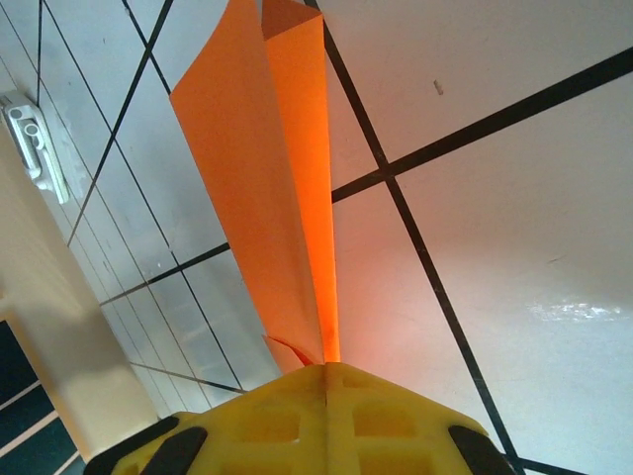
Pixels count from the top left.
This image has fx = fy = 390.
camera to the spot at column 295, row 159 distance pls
124mm

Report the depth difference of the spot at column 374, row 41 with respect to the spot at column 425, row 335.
-29mm

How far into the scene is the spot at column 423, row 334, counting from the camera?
130mm

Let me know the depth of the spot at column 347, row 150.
122mm

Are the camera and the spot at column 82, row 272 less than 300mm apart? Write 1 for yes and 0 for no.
0

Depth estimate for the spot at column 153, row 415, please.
662mm

